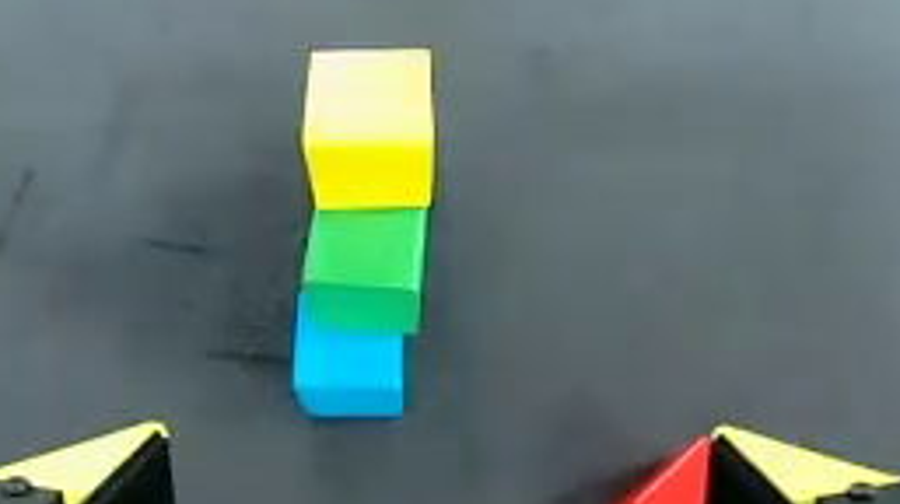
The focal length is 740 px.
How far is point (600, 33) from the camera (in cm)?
31.9
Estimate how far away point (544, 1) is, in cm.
32.9
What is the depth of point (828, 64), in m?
0.312
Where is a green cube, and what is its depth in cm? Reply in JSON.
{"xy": [369, 257], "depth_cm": 18.9}
